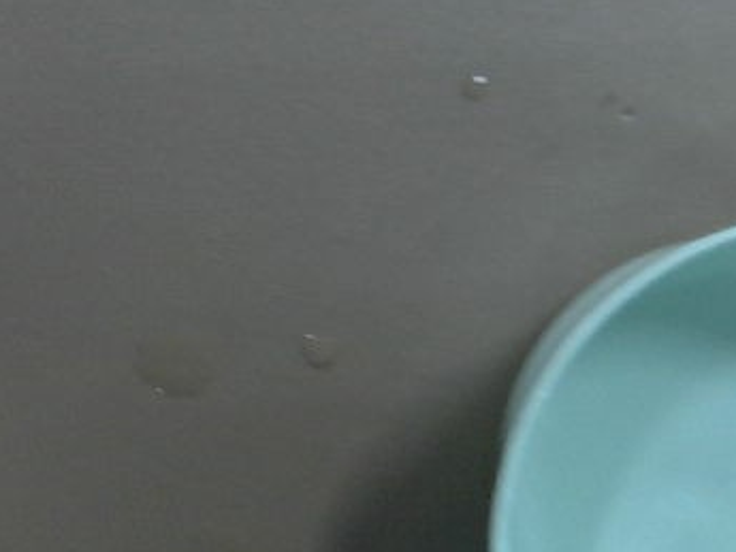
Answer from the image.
How far does the camera sit from point (154,220)? Answer: It's about 20.6 centimetres away.
depth from camera for point (205,7) Answer: It's roughly 20.0 centimetres from the lens.
distance from camera to point (338,43)? Answer: Its depth is about 20.4 centimetres.
What is the distance between the camera and point (13,484)? Answer: 21.2 centimetres or so.
I'd like the distance from the camera to point (707,203). Answer: Roughly 21.5 centimetres.
